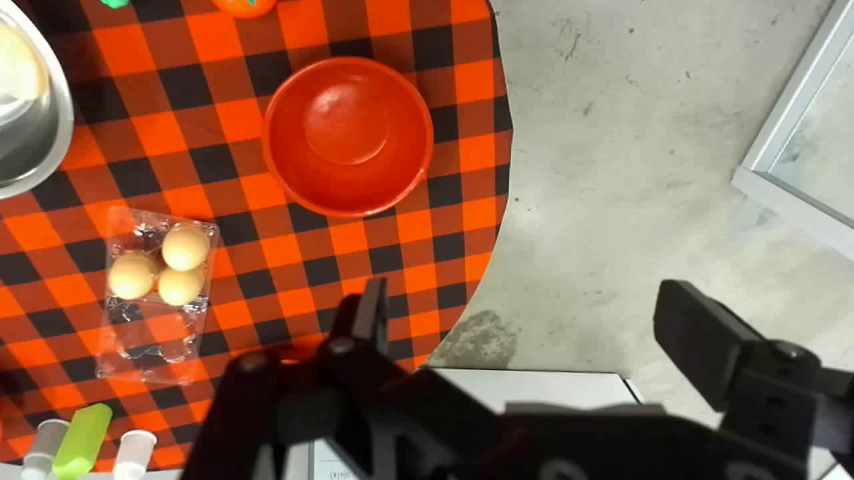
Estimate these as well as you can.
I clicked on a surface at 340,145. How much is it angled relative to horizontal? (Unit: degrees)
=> 2 deg
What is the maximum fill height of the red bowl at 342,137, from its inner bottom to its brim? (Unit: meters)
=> 0.053 metres
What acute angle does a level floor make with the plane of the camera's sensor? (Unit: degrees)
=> 32 deg
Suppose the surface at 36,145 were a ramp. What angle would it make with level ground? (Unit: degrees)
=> 55 deg
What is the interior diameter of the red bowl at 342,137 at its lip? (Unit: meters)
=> 0.147 metres
